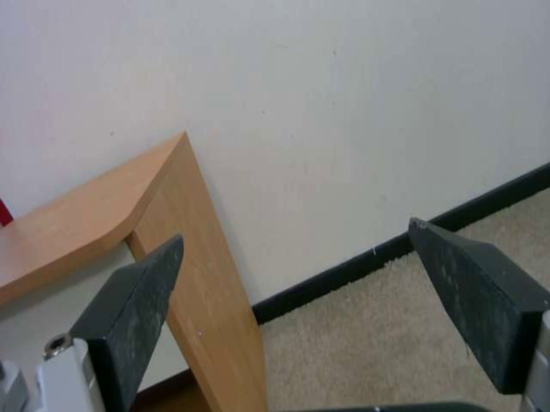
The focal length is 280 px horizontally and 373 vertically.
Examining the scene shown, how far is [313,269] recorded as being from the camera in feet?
2.428

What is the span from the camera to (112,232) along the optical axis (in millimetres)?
268

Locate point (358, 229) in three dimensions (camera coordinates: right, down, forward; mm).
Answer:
(217, 45, 718)

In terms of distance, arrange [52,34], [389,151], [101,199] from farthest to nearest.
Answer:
1. [389,151]
2. [52,34]
3. [101,199]

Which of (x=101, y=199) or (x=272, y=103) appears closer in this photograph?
(x=101, y=199)

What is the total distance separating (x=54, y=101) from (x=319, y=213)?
597 mm

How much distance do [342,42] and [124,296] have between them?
59.7 cm

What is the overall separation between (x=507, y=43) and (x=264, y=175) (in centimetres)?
58.8

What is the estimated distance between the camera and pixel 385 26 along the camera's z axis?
578 mm

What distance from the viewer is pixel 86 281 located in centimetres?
29.3

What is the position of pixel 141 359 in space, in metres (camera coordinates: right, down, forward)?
(-0.043, 0.037, 0.090)

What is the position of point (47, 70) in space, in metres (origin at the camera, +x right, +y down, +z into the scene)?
(-0.441, -0.199, 0.536)

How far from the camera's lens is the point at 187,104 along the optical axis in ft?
1.907

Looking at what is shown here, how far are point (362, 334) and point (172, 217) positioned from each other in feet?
1.562

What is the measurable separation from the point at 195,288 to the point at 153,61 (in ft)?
1.194

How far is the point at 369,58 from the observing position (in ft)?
1.948

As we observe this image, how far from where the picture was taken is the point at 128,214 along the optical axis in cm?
28.7

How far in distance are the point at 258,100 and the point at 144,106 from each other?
0.236m

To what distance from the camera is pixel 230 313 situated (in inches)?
20.73

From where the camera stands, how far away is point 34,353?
31.3 cm

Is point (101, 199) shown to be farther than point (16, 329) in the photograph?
Yes

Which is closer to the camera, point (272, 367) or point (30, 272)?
point (30, 272)

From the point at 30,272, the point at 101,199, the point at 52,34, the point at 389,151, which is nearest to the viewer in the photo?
the point at 30,272
